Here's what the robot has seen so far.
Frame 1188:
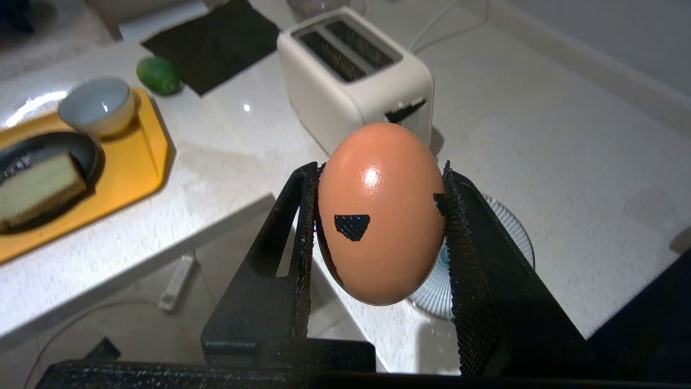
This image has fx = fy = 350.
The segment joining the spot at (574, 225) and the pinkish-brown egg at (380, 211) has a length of 484 mm.
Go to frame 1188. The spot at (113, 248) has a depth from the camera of 490 mm.
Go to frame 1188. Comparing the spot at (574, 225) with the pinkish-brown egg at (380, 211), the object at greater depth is the spot at (574, 225).
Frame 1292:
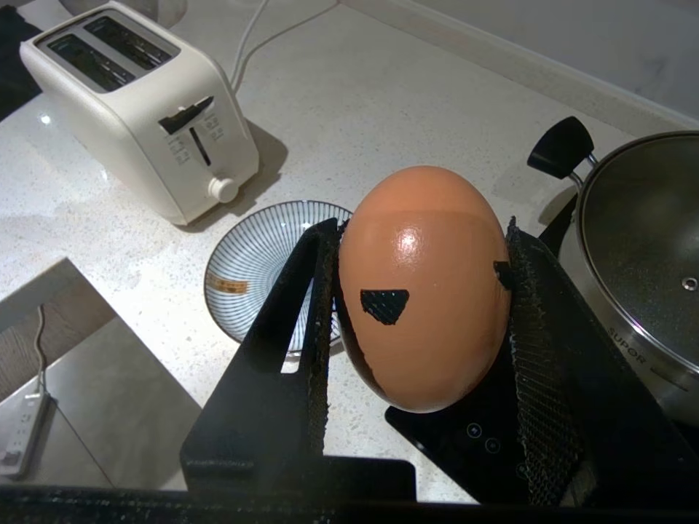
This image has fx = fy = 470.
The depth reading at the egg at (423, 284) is 91 mm.
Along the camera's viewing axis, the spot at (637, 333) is 307 mm out.
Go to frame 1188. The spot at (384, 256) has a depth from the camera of 94 mm.
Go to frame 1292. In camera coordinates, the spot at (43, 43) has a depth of 509 mm.
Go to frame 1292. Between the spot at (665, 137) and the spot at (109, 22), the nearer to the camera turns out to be the spot at (665, 137).
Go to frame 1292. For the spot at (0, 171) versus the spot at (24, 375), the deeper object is the spot at (24, 375).
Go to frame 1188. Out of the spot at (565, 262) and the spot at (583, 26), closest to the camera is the spot at (565, 262).
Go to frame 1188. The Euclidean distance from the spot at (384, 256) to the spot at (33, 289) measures 578 mm.
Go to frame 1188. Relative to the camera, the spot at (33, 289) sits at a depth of 462 mm.
